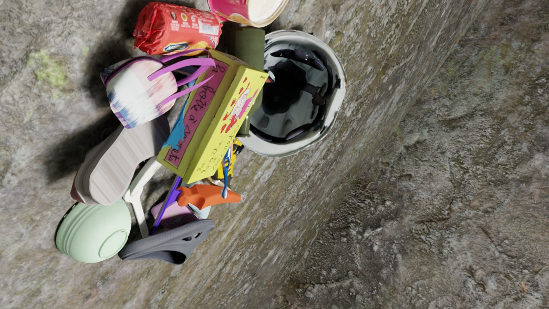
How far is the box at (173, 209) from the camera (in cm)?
117.6
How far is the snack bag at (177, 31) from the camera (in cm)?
75.9
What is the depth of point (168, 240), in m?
1.058
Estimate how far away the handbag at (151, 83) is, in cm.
74.4
